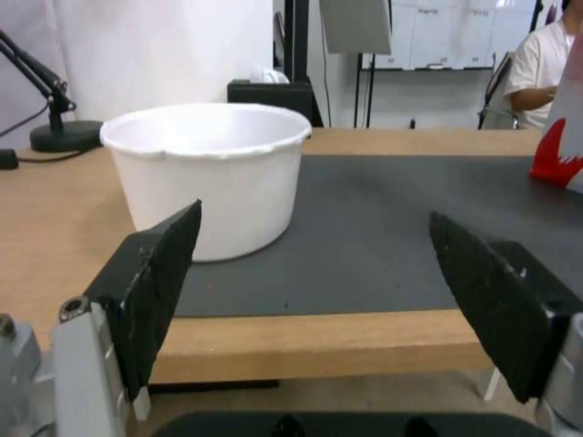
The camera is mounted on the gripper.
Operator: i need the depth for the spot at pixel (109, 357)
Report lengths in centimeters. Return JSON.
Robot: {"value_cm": 7.4}
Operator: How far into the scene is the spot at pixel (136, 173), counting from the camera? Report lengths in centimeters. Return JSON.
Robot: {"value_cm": 26.6}
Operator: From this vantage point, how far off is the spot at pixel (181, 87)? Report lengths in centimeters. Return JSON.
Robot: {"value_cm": 78.9}
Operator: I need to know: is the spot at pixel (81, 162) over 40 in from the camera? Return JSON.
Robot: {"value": false}
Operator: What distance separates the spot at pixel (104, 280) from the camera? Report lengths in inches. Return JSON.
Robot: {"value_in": 3.3}
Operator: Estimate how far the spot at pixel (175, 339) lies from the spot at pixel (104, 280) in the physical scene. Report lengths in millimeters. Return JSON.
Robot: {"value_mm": 172}
